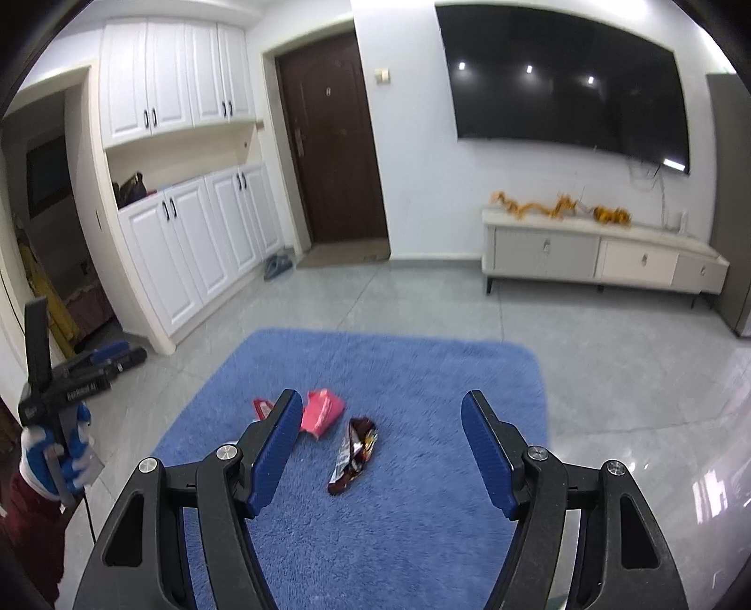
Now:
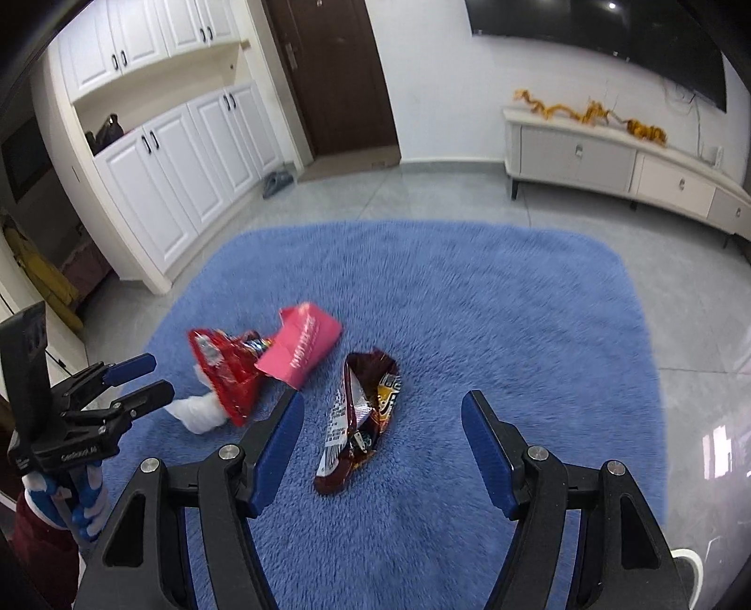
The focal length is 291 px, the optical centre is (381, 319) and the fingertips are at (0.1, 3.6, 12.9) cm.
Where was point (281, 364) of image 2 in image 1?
[310, 424]
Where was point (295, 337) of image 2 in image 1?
[318, 408]
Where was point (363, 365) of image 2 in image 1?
[357, 425]
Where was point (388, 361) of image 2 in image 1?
[371, 423]
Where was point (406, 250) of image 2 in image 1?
[385, 357]
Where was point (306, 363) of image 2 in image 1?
[324, 424]
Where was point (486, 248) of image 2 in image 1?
[437, 356]
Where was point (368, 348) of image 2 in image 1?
[360, 417]
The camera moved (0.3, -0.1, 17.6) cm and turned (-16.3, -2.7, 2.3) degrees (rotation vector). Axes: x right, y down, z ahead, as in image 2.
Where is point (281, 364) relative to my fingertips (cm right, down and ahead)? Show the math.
Match in image 1: (310, 424)
Lens distortion: small
With the camera's turn undone = (310, 424) rotated by (16.3, 2.7, -2.3) degrees = (331, 339)
Parallax in x = 331 - 281 = 50 px
Pixels from centre = 331 - 381 = -50 px
Depth = (focal length × move right - pixels from centre × move ahead) / parallax = (291 × 0.3 - (-50) × 17.6) / 50 = (87.3 - (-880)) / 50 = 967.3 / 50 = 19.3 cm
Right of the camera ≈ -6.9 cm
Down from the camera ≈ 3.1 cm
From the fingertips = (right, down, depth) - fingertips = (-6.9, 3.1, 19.3) - (0.1, 3.6, 12.9) = (-7.0, -0.5, 6.4) cm
Is that point where the fingertips would close? no
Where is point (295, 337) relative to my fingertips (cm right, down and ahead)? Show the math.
Match in image 1: (318, 408)
Lens distortion: too large to triangulate
Depth ≈ 21.6 cm
Right of the camera ≈ -6.6 cm
Down from the camera ≈ 1.3 cm
From the fingertips = (right, down, depth) - fingertips = (-6.6, 1.3, 21.6) - (0.1, 3.6, 12.9) = (-6.7, -2.3, 8.7) cm
Is that point where the fingertips would close? no
